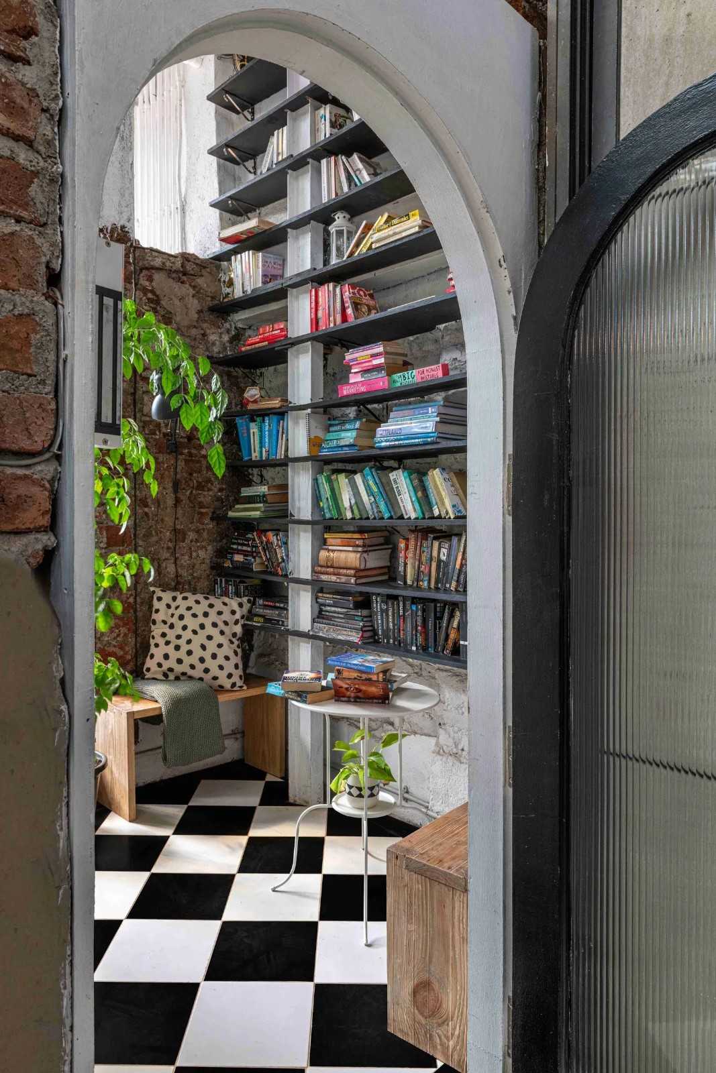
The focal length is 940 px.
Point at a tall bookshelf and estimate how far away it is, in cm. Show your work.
Pixel: (311, 345)
Edges: (300, 76), (316, 784)
Size in pixels = sqrt((316 - 300)**2 + (784 - 76)**2) = 708 px
True size ~ 319.4 cm
Depth = focal length * true size / size in pixels = 940 * 319.4 / 708 = 424.1 cm
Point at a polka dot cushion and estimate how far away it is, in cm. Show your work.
Pixel: (196, 638)
Edges: (151, 619), (241, 657)
Size in pixels = sqrt((241 - 151)**2 + (657 - 619)**2) = 98 px
True size ~ 45.0 cm
Depth = focal length * true size / size in pixels = 940 * 45.0 / 98 = 431.6 cm
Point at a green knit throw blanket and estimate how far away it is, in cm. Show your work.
Pixel: (186, 719)
Edges: (161, 679), (206, 759)
Size in pixels = sqrt((206 - 161)**2 + (759 - 679)**2) = 92 px
True size ~ 39.8 cm
Depth = focal length * true size / size in pixels = 940 * 39.8 / 92 = 406.7 cm
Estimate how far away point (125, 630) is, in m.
4.42
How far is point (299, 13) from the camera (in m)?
2.03
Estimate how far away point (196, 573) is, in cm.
470.8
